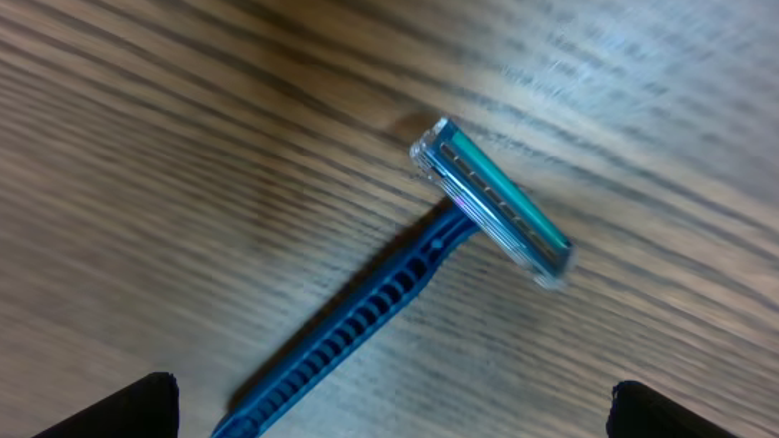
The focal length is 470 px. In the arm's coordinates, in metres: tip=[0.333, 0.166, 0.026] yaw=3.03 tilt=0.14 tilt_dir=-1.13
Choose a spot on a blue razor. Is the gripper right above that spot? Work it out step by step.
Blue razor: at (491, 208)
Spot straight below the gripper: (402, 312)
Gap right in the image ≈ 0.020 m
Gap up in the image ≈ 0.033 m
Image right, in the arm's axes = (cos(yaw), sin(yaw)) = (cos(3.03), sin(3.03)) = (-0.994, 0.111)
Image up, in the arm's axes = (-sin(yaw), cos(yaw)) = (-0.111, -0.994)
Move = gap right × image right + gap up × image up = 0.020 × (-0.994, 0.111) + 0.033 × (-0.111, -0.994) = (-0.024, -0.031) m
Goal = tip + move = (0.333, 0.166) + (-0.024, -0.031) = (0.309, 0.135) m
Distance to move = √((-0.024)² + (-0.031)²) = 0.039 m
Lined up (within 0.02 m)? 0.039 ≥ 0.02, so no
